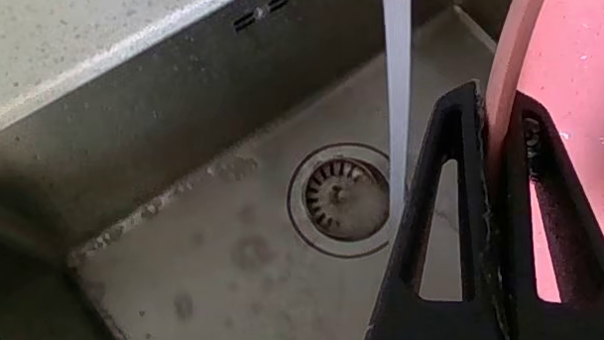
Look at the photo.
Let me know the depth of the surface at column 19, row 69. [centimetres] 46.3 centimetres
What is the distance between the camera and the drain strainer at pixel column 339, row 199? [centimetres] 64.4 centimetres
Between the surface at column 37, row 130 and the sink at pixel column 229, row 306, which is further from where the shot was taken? The sink at pixel column 229, row 306
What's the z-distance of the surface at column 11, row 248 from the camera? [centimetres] 54.1 centimetres
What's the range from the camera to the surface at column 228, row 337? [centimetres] 60.7 centimetres
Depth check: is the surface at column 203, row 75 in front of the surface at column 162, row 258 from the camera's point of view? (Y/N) Y
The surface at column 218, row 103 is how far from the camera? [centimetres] 58.3 centimetres
